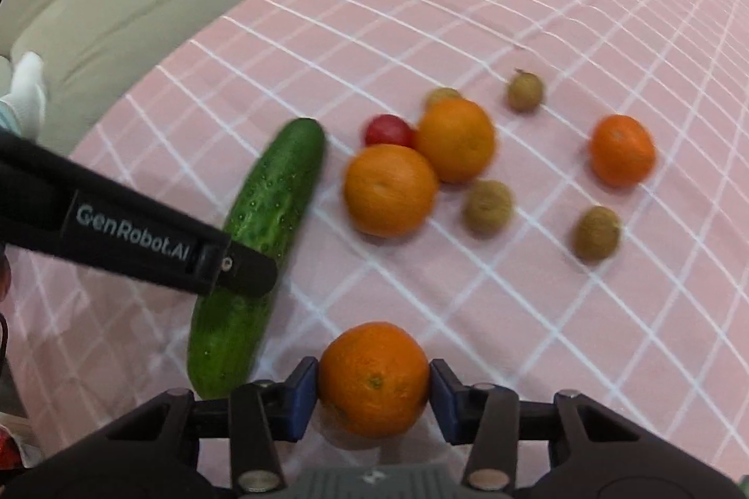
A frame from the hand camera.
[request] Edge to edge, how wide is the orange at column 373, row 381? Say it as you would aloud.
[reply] Four centimetres.
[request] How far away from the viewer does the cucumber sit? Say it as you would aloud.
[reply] Eighteen centimetres.
